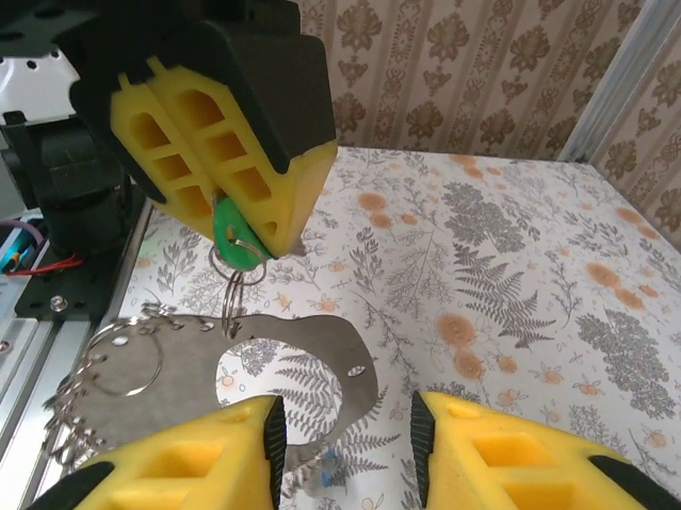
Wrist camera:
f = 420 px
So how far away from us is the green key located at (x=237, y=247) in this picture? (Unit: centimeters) About 11.8 cm
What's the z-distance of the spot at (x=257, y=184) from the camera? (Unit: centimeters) About 12.1 cm
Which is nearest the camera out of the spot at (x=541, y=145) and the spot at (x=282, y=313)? The spot at (x=282, y=313)
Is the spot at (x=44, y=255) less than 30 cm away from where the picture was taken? No
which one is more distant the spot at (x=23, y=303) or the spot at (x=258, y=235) The spot at (x=23, y=303)
